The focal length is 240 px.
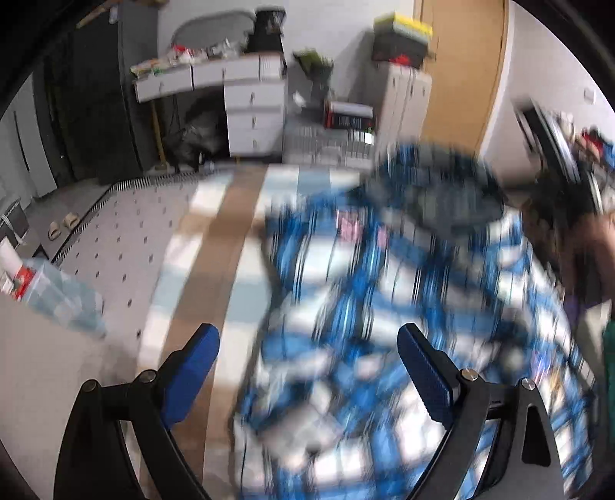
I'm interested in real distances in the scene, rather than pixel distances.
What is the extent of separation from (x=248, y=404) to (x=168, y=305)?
14.1 cm

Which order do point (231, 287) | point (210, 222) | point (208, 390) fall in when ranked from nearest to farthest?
point (208, 390) < point (231, 287) < point (210, 222)

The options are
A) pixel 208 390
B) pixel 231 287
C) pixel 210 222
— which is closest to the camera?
pixel 208 390

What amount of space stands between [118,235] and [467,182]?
1353 mm

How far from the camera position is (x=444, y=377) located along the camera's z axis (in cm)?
6.6

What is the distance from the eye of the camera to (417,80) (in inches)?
35.66

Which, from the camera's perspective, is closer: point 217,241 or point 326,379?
point 326,379

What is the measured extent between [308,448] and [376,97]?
1531mm

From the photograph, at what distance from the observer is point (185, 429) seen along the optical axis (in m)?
0.147

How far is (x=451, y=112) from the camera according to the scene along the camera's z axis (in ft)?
4.520

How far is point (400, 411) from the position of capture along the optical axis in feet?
0.557

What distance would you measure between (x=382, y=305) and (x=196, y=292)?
0.671ft

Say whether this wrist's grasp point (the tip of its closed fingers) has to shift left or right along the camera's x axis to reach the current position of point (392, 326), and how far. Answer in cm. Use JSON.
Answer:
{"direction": "right", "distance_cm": 8.7}

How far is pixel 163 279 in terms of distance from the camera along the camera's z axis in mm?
251

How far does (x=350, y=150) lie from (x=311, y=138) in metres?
0.199

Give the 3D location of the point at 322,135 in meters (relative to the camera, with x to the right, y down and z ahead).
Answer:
(0.071, -0.606, 1.029)

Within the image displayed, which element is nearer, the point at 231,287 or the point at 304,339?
the point at 304,339

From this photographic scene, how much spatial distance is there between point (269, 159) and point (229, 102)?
45.7cm

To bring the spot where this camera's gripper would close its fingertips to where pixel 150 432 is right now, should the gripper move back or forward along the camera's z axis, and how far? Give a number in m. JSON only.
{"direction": "back", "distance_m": 0.090}

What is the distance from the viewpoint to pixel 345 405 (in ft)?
0.575

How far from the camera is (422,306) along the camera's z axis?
0.243 meters

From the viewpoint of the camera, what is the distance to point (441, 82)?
1.205 m

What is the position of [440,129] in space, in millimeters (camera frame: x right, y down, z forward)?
(1097, -1095, 1511)

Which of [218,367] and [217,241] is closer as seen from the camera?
[218,367]

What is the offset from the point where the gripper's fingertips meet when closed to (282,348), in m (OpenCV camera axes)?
(-0.021, 0.038, 0.061)

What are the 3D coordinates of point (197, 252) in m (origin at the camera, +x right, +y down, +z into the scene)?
(-0.142, -0.012, 0.285)

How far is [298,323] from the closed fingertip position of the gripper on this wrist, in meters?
0.083
